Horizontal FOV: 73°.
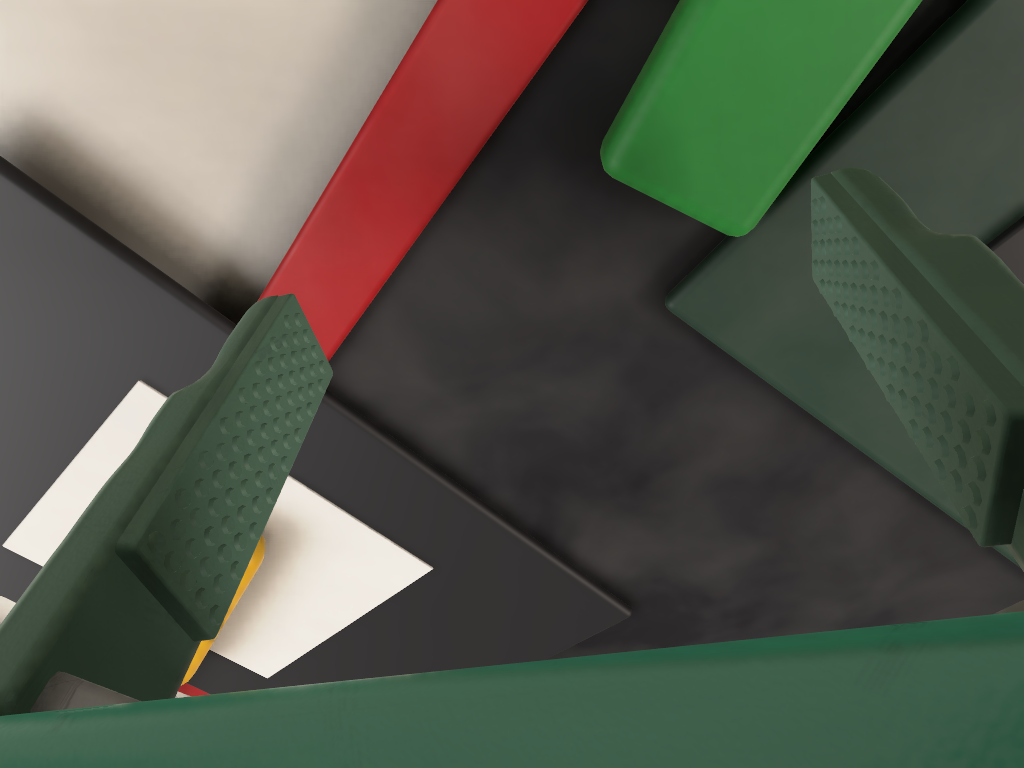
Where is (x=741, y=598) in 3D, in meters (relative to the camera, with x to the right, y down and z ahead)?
(0.085, 0.080, 0.260)

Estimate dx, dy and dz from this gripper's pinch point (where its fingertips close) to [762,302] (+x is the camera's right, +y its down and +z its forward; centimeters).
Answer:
(5.7, -0.1, 3.4)

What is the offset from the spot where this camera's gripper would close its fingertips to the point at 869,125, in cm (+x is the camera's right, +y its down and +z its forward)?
(7.1, -3.6, 0.7)

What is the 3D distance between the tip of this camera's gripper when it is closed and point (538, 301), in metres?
0.045

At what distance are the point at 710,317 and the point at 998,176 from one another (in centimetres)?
6.9

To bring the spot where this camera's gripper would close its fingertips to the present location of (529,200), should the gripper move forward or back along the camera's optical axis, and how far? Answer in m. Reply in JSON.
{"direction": "forward", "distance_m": 0.028}

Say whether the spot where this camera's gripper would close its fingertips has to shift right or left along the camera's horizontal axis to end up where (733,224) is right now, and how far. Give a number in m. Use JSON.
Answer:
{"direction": "right", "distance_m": 0.043}

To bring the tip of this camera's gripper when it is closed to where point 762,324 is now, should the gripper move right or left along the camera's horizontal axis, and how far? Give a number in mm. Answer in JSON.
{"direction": "right", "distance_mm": 59}

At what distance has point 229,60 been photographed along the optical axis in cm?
16.4

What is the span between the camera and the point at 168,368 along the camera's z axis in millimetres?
204

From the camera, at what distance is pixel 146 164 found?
181 millimetres

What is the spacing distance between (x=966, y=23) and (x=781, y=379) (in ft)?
0.296

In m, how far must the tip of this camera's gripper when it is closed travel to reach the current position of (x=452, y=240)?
0.045

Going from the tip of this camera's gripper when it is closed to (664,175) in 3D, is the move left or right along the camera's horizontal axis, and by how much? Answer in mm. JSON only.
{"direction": "right", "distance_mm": 26}

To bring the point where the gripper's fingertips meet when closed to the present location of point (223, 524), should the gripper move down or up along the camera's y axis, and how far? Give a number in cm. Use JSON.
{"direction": "down", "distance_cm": 4.3}

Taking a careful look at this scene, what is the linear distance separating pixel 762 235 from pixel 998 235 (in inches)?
2.15

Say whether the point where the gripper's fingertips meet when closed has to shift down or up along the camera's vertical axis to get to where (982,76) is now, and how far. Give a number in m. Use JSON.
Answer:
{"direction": "up", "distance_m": 0.044}

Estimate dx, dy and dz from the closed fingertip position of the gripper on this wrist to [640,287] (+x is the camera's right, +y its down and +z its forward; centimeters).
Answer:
(2.7, -0.5, 4.0)

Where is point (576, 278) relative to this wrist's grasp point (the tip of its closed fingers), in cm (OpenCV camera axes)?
(1.0, -0.8, 4.0)

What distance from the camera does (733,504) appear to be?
231mm
